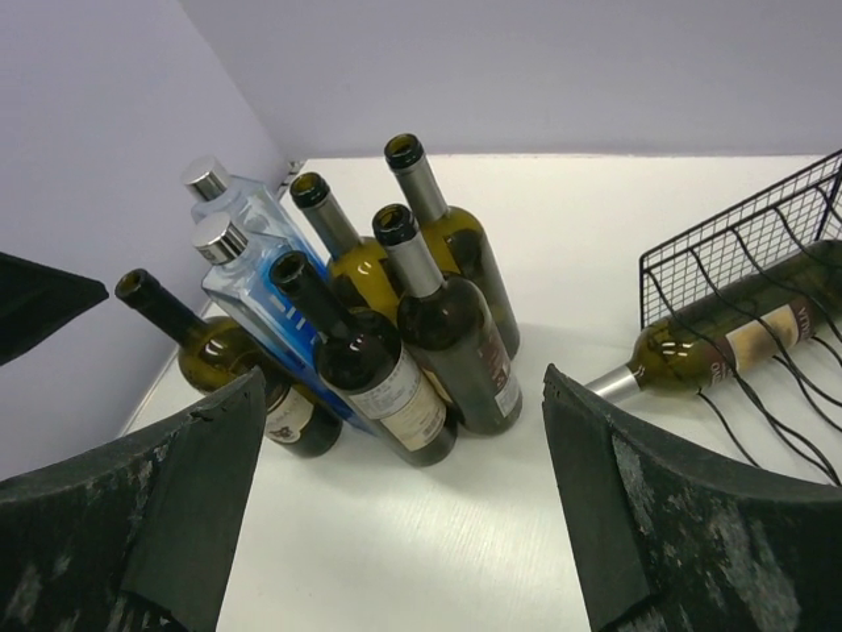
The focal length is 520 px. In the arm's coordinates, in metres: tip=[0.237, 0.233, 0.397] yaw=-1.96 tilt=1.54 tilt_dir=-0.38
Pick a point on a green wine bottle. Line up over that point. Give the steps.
Green wine bottle: pixel (674, 361)
Where the gripper would land: (570, 604)
Gap right in the picture ~ 0.129 m
Gap up in the picture ~ 0.171 m
Picture right, in the arm's axes = (cos(yaw), sin(yaw)) = (cos(-1.96), sin(-1.96)) = (-0.379, -0.925)
Picture up, in the arm's axes = (-sin(yaw), cos(yaw)) = (0.925, -0.379)
Move = gap right * picture right + gap up * picture up = 0.129 * (-0.379, -0.925) + 0.171 * (0.925, -0.379) = (0.109, -0.184) m
Goal = tip + move = (0.237, 0.233) + (0.109, -0.184) = (0.346, 0.049) m
Distance to move = sqrt(0.109**2 + (-0.184)**2) = 0.214 m
Lined up before moving (within 0.02 m)? 0.214 >= 0.02, so no
